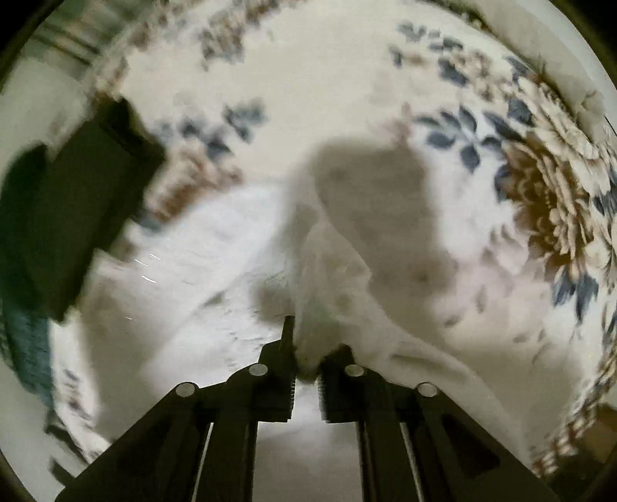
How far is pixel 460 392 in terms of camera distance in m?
0.091

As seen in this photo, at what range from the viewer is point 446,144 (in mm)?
102

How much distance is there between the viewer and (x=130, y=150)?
0.122 metres

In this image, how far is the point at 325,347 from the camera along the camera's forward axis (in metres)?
0.091

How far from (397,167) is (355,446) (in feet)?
0.507

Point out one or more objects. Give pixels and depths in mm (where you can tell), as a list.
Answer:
- blanket (501, 155)
- white garment (328, 278): 103 mm

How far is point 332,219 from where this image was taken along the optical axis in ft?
0.380

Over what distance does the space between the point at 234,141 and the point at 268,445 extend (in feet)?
0.624

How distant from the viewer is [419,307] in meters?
0.105

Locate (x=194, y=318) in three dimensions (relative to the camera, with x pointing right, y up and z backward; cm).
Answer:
(-7.0, -3.5, -13.2)

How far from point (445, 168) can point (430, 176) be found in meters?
0.010

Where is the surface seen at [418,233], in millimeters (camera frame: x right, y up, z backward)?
(54, 14, -106)

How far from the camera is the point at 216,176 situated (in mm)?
127

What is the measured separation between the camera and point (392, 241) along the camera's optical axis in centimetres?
10.8

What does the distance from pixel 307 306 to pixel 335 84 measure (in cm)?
13.0
